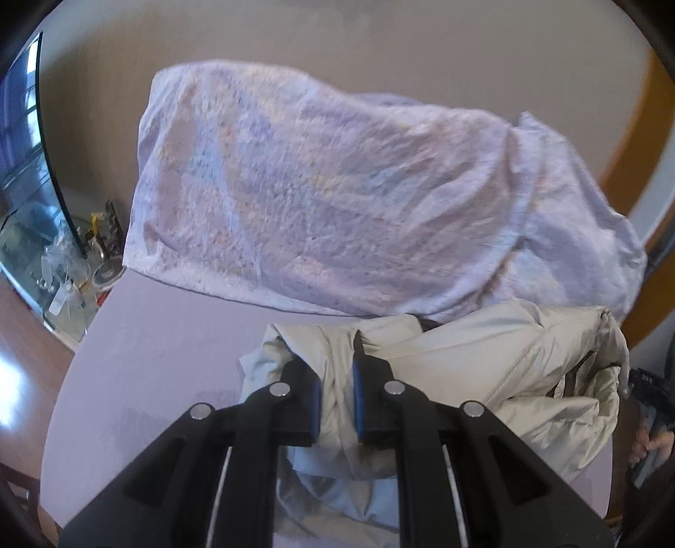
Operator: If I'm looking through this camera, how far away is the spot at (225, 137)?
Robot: Approximately 272 mm
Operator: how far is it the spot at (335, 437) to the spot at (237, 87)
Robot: Approximately 355 mm
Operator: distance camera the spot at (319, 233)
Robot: Approximately 332 mm
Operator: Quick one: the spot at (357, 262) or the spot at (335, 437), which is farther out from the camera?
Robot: The spot at (357, 262)
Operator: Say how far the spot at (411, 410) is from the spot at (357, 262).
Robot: Approximately 291 mm
